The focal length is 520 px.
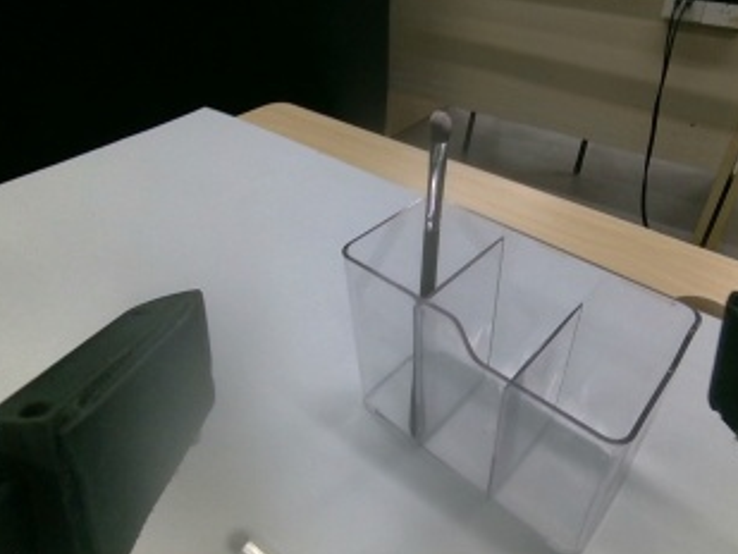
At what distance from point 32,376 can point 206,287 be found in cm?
10.8

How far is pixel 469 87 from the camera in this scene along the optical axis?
1579 millimetres

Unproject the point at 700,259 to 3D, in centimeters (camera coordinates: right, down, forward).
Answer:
(25.7, -1.4, 38.0)

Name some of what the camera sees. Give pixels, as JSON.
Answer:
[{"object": "organiser", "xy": [526, 383]}]

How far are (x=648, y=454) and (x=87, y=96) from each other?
3.068 ft

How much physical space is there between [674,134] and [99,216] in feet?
4.40

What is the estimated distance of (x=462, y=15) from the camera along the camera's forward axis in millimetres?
1466

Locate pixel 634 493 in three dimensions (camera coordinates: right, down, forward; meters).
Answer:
(0.122, 0.099, 0.228)

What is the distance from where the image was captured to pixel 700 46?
3.701 feet

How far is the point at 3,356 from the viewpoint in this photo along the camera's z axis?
1.071ft

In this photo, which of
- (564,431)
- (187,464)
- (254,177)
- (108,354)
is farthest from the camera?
(254,177)

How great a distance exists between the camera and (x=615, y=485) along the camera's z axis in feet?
0.64

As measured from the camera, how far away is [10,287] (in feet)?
1.24

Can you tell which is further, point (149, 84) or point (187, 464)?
point (149, 84)

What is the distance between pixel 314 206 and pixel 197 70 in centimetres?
69.9

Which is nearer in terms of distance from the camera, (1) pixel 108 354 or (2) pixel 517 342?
(1) pixel 108 354

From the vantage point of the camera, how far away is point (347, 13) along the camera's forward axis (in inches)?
46.97

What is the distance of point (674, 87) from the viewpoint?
1.21 metres
